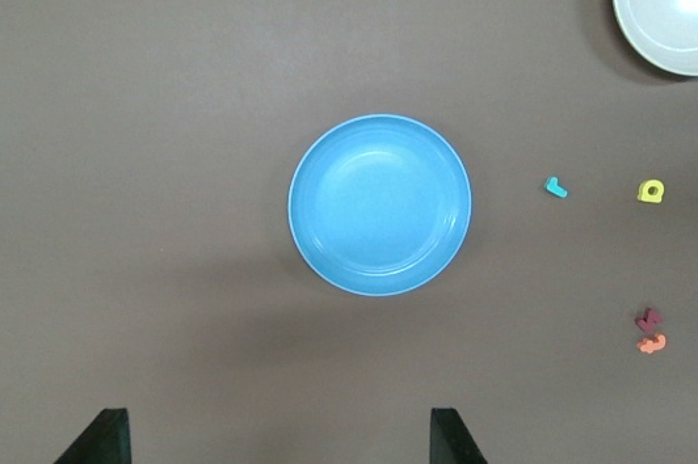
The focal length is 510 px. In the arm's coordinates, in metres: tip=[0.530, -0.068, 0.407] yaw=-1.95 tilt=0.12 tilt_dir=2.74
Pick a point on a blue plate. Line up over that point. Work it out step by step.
Blue plate: at (381, 202)
Spot straight below the gripper: (304, 208)
Gap right in the picture ≈ 0.084 m
Gap up in the picture ≈ 0.003 m
Picture right, in the arm's axes = (cos(yaw), sin(yaw)) = (cos(-1.95), sin(-1.95)) = (-0.370, -0.929)
Picture up, in the arm's axes = (-sin(yaw), cos(yaw)) = (0.929, -0.370)
Move = gap right × picture right + gap up × picture up = 0.084 × (-0.370, -0.929) + 0.003 × (0.929, -0.370) = (-0.028, -0.079) m
New position = tip + move = (0.530, -0.068) + (-0.028, -0.079) = (0.502, -0.147) m
Length of the move = √((-0.028)² + (-0.079)²) = 0.084 m
Lined up before moving (within 0.02 m)? 0.084 ≥ 0.02, so no
